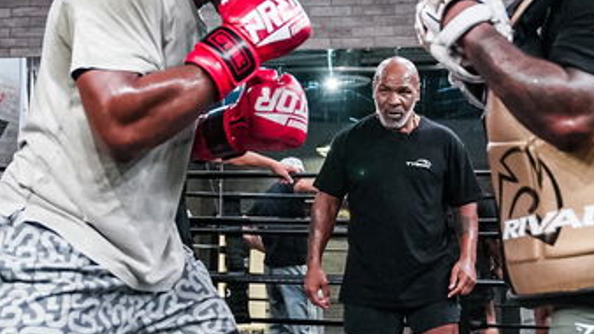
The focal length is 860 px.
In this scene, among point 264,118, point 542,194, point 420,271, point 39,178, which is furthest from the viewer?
point 420,271

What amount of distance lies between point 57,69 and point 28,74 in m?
5.04

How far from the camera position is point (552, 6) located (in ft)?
5.17

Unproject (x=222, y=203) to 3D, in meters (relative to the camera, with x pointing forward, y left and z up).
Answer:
(6.50, 0.55, -0.27)

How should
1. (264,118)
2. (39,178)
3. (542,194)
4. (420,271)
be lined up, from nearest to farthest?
1. (542,194)
2. (39,178)
3. (264,118)
4. (420,271)

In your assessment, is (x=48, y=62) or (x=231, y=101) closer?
(x=48, y=62)

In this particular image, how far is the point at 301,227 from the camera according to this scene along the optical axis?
5.08m

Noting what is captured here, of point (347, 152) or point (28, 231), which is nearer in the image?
point (28, 231)

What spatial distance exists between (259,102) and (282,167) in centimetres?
228

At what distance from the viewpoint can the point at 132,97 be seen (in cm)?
161

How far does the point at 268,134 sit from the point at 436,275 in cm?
161

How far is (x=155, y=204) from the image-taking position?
1.87 m

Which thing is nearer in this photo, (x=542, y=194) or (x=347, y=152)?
(x=542, y=194)

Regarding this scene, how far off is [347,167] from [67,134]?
2135 millimetres

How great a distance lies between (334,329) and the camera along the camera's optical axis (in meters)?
9.01

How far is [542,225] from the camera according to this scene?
1.52 meters

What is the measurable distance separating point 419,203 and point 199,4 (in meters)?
1.85

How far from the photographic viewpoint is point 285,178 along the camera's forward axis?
4388 millimetres

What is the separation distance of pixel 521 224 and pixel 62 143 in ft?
3.02

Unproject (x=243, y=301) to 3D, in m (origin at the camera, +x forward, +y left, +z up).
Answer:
(5.72, 0.35, -0.88)

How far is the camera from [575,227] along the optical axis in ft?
4.82

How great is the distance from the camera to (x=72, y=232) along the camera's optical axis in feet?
5.77

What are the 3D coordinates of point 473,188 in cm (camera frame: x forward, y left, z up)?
(375, -77, -10)
